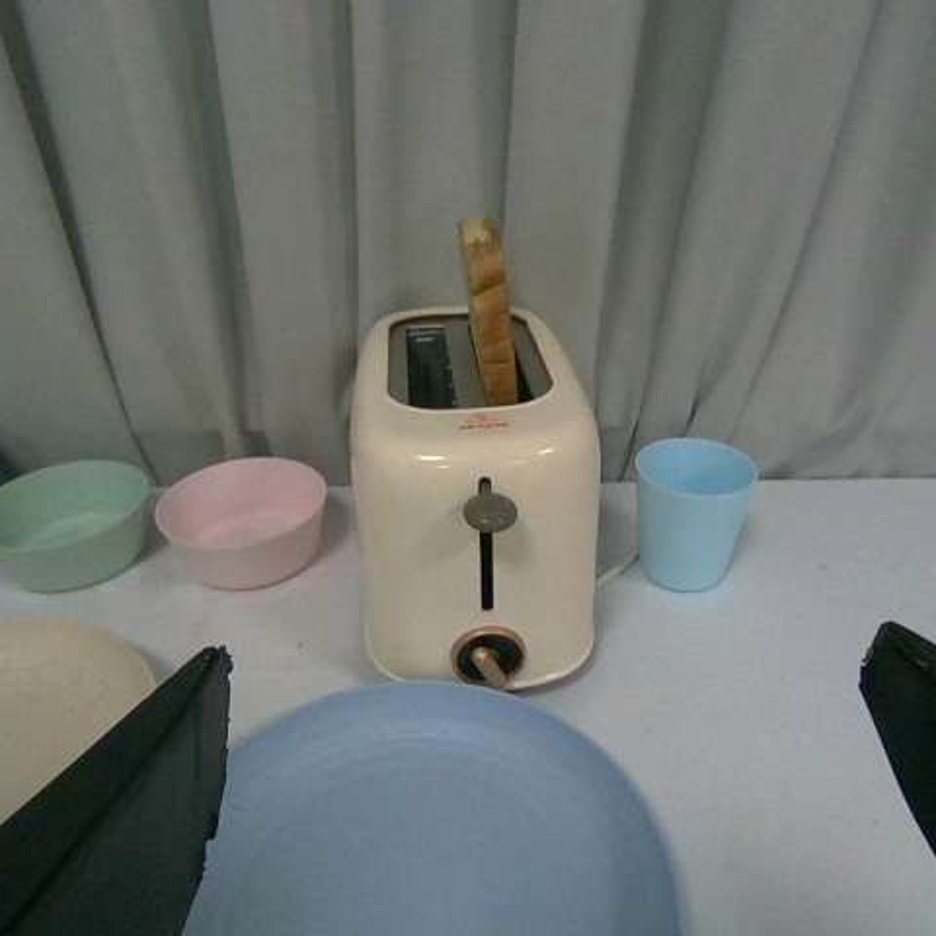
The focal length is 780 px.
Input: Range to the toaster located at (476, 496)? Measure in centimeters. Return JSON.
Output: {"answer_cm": 35.7}
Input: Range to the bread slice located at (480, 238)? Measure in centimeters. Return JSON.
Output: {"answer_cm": 40.7}
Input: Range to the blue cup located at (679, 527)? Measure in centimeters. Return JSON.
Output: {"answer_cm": 48.5}
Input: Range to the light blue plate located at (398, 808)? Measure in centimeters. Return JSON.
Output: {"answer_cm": 36.9}
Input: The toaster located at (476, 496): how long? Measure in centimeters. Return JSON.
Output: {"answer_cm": 18.6}
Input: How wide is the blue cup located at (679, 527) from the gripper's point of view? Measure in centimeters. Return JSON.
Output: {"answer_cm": 6.5}
